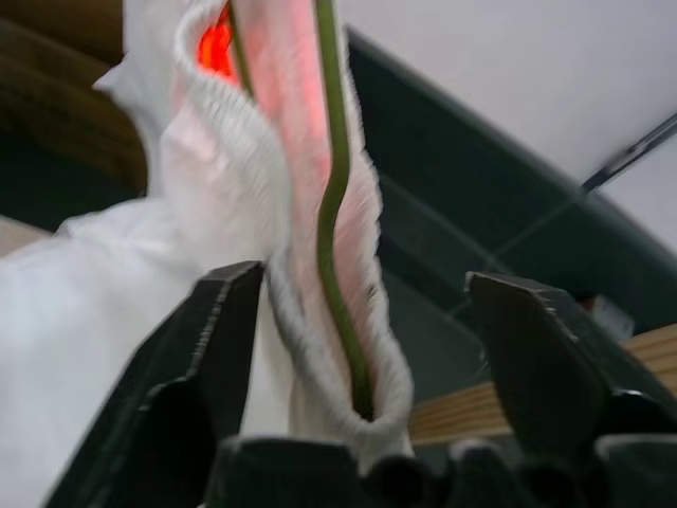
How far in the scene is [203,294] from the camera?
0.251 ft

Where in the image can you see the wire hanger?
(336, 202)

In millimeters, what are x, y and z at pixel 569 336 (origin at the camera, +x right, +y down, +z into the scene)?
(39, 14, 68)

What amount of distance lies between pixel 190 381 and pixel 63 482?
0.019 m

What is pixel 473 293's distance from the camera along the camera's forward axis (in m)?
0.097

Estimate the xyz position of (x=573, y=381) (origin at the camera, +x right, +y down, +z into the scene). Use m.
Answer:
(0.038, 0.020, 0.067)

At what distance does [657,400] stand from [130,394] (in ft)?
0.248

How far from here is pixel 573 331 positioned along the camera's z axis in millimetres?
69

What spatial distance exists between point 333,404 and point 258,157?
59mm

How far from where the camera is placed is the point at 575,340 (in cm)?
6.8

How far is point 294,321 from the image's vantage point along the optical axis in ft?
0.292

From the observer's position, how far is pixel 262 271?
9.0 centimetres

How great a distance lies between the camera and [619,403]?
6.0 cm

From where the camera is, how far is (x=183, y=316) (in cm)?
7.1
